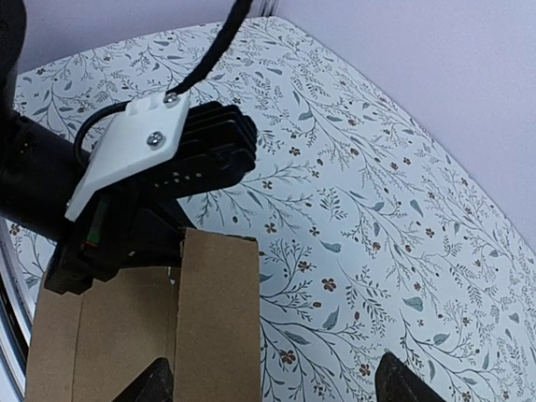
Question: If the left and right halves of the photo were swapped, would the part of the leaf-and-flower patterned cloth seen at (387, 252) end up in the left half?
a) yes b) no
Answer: a

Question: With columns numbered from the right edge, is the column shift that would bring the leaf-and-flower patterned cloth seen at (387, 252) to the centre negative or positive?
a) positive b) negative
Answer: a

